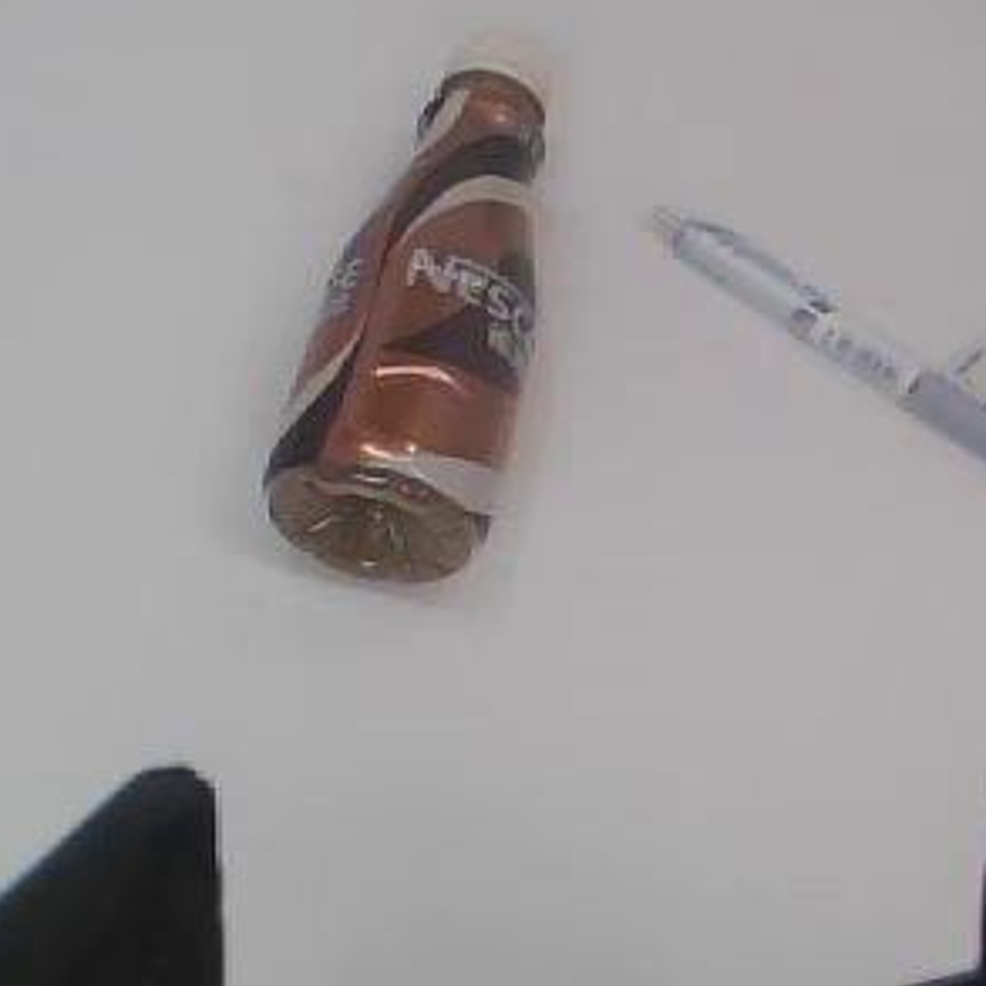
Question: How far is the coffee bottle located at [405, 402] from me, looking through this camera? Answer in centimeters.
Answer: 40.3 cm

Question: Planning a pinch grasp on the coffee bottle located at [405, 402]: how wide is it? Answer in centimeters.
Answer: 5.4 cm

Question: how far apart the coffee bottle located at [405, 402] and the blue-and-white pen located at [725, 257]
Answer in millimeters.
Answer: 136 mm

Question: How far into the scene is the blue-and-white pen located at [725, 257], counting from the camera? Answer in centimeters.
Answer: 49.7 cm

